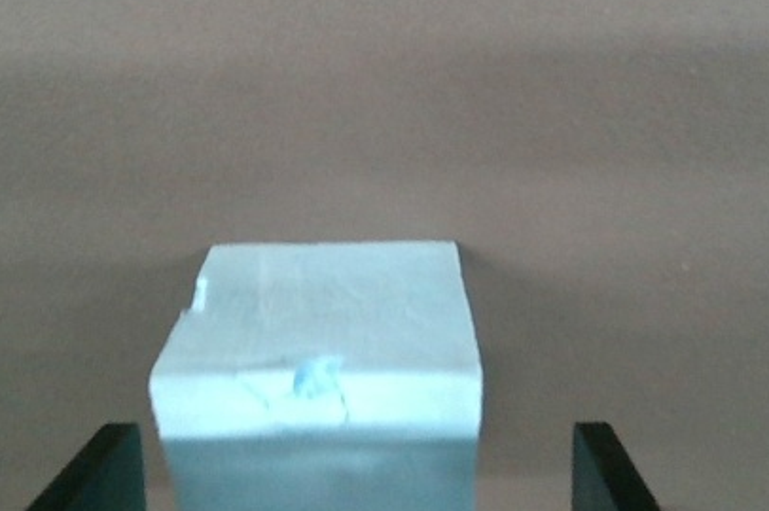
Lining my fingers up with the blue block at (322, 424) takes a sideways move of 0.2 centimetres left.
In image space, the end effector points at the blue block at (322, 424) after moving up.
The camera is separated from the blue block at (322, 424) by 13.5 centimetres.
